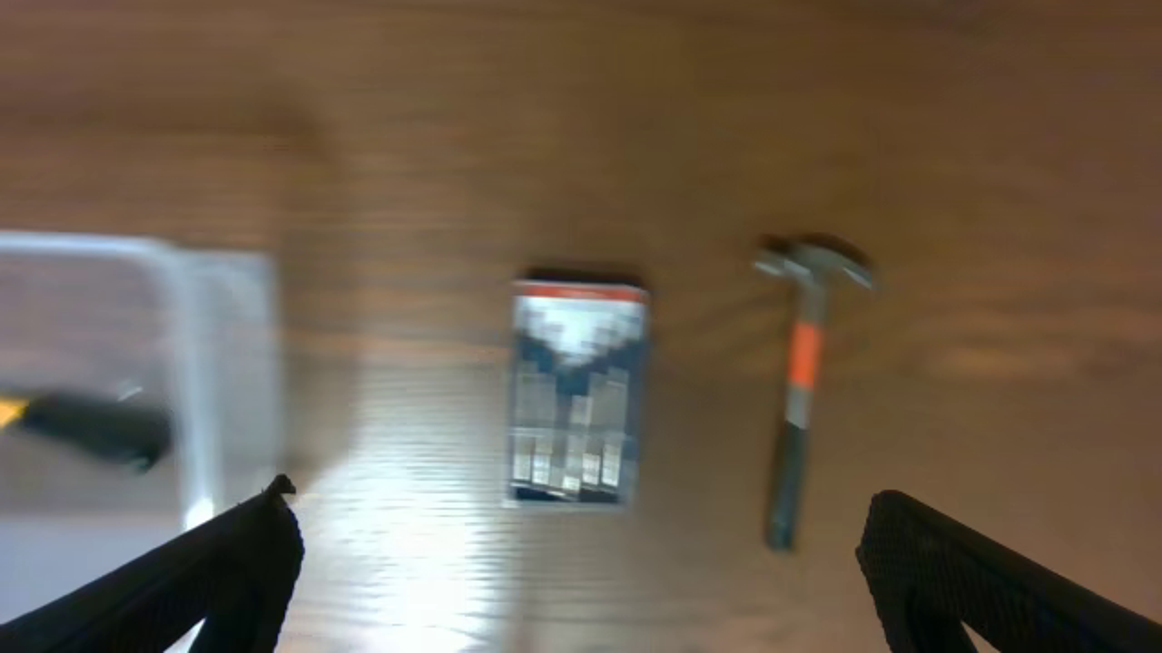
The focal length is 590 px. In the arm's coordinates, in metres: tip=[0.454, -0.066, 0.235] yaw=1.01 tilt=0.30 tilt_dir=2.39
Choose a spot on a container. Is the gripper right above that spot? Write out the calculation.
Container: pixel (138, 323)
Spot straight below the gripper: (553, 329)
Gap right in the picture ≈ -0.234 m
Gap up in the picture ≈ 0.003 m
Picture right, in the arm's axes = (cos(yaw), sin(yaw)) = (cos(1.01), sin(1.01)) = (0.532, 0.847)
Picture up, in the arm's axes = (-sin(yaw), cos(yaw)) = (-0.847, 0.532)
Move = gap right × picture right + gap up × picture up = -0.234 × (0.532, 0.847) + 0.003 × (-0.847, 0.532) = (-0.127, -0.197) m
Target = tip + move = (0.454, -0.066) + (-0.127, -0.197) = (0.327, -0.263) m
Length of the move = √((-0.127)² + (-0.197)²) = 0.234 m
Lined up (within 0.02 m)? 0.234 ≥ 0.02, so no
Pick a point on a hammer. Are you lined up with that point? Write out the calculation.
Hammer: pixel (801, 260)
Spot straight below the gripper: (553, 329)
Gap right in the picture ≈ 0.137 m
Gap up in the picture ≈ 0.039 m
Picture right, in the arm's axes = (cos(yaw), sin(yaw)) = (cos(1.01), sin(1.01)) = (0.532, 0.847)
Picture up, in the arm's axes = (-sin(yaw), cos(yaw)) = (-0.847, 0.532)
Move = gap right × picture right + gap up × picture up = 0.137 × (0.532, 0.847) + 0.039 × (-0.847, 0.532) = (0.040, 0.137) m
Target = tip + move = (0.454, -0.066) + (0.040, 0.137) = (0.494, 0.071) m
Length of the move = √(0.040² + 0.137²) = 0.143 m
Lined up (within 0.02 m)? 0.143 ≥ 0.02, so no
